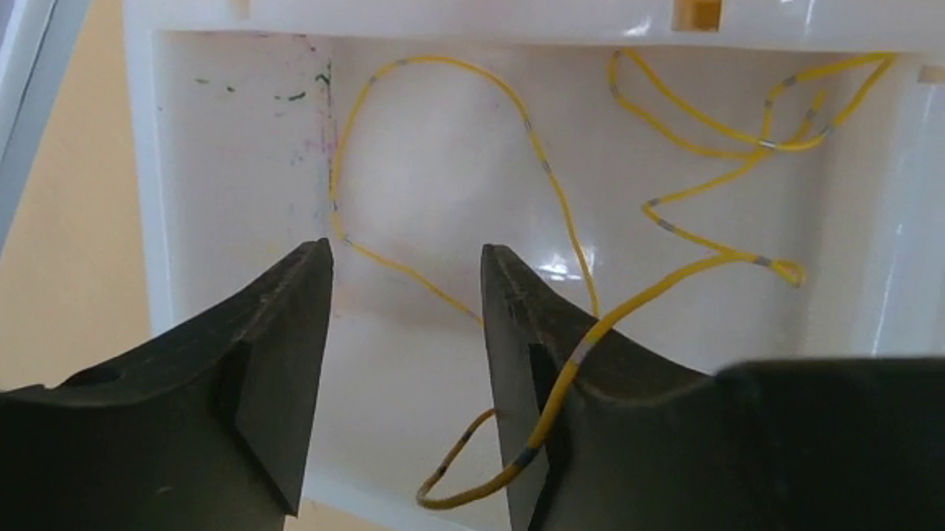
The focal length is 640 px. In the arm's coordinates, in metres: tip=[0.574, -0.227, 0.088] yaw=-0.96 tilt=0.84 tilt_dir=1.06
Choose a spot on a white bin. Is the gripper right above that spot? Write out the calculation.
White bin: at (228, 191)
Where the gripper would land: (491, 207)
Offset right in the image ≈ -0.054 m
Offset up in the image ≈ 0.011 m
Image right, in the arm's axes = (cos(yaw), sin(yaw)) = (cos(-0.96), sin(-0.96)) = (0.574, -0.819)
Image up, in the arm's axes = (-sin(yaw), cos(yaw)) = (0.819, 0.574)
Move = offset right × image right + offset up × image up = -0.054 × (0.574, -0.819) + 0.011 × (0.819, 0.574) = (-0.022, 0.051) m
Goal = tip + move = (0.574, -0.227) + (-0.022, 0.051) = (0.552, -0.176) m
Distance to move = √((-0.022)² + 0.051²) = 0.056 m
Lined up (within 0.02 m)? 0.056 ≥ 0.02, so no
